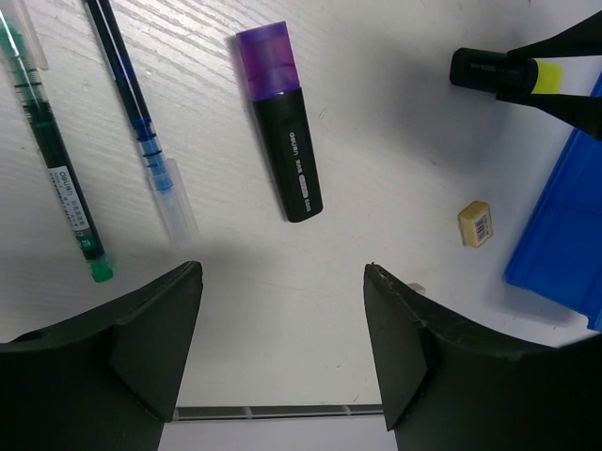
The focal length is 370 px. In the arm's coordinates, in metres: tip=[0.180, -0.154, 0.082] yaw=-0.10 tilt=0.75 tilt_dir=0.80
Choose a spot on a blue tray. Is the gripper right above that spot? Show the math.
Blue tray: at (555, 263)
Spot straight below the gripper: (221, 223)
Offset right in the image ≈ 0.289 m
Offset up in the image ≈ -0.069 m
Image right, in the arm's axes = (cos(yaw), sin(yaw)) = (cos(-0.10), sin(-0.10)) = (0.995, -0.100)
Image up, in the arm's axes = (-sin(yaw), cos(yaw)) = (0.100, 0.995)
Move = offset right × image right + offset up × image up = 0.289 × (0.995, -0.100) + (-0.069) × (0.100, 0.995) = (0.281, -0.098) m
Target = tip + move = (0.180, -0.154) + (0.281, -0.098) = (0.461, -0.252) m
Length of the move = √(0.281² + (-0.098)²) = 0.298 m
Lined up (within 0.02 m)? 0.298 ≥ 0.02, so no
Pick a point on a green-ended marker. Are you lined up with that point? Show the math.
Green-ended marker: at (22, 51)
Spot straight below the gripper: (221, 223)
Offset right in the image ≈ -0.077 m
Offset up in the image ≈ 0.084 m
Image right, in the arm's axes = (cos(yaw), sin(yaw)) = (cos(-0.10), sin(-0.10)) = (0.995, -0.100)
Image up, in the arm's axes = (-sin(yaw), cos(yaw)) = (0.100, 0.995)
Move = offset right × image right + offset up × image up = -0.077 × (0.995, -0.100) + 0.084 × (0.100, 0.995) = (-0.068, 0.091) m
Target = tip + move = (0.180, -0.154) + (-0.068, 0.091) = (0.112, -0.063) m
Length of the move = √((-0.068)² + 0.091²) = 0.114 m
Lined up (within 0.02 m)? 0.114 ≥ 0.02, so no
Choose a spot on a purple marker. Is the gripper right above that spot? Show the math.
Purple marker: at (275, 86)
Spot straight below the gripper: (221, 223)
Offset right in the image ≈ 0.027 m
Offset up in the image ≈ 0.072 m
Image right, in the arm's axes = (cos(yaw), sin(yaw)) = (cos(-0.10), sin(-0.10)) = (0.995, -0.100)
Image up, in the arm's axes = (-sin(yaw), cos(yaw)) = (0.100, 0.995)
Move = offset right × image right + offset up × image up = 0.027 × (0.995, -0.100) + 0.072 × (0.100, 0.995) = (0.034, 0.069) m
Target = tip + move = (0.180, -0.154) + (0.034, 0.069) = (0.214, -0.085) m
Length of the move = √(0.034² + 0.069²) = 0.077 m
Lined up (within 0.02 m)? 0.077 ≥ 0.02, so no
